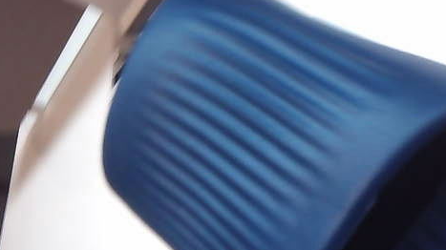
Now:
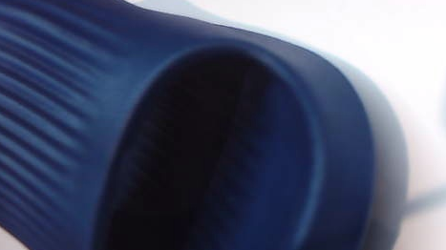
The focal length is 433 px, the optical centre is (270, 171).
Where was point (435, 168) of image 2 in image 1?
out of view
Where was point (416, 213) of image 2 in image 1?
out of view
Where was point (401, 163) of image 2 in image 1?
out of view
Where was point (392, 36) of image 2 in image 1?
out of view
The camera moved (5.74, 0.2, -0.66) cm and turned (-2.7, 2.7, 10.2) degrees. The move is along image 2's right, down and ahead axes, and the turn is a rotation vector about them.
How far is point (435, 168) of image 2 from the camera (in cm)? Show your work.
Same point in image 1: out of view, so can't triangulate
Depth ~ 10.2 cm
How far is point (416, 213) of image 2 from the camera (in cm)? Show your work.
Same point in image 1: out of view, so can't triangulate
Depth ~ 10.5 cm
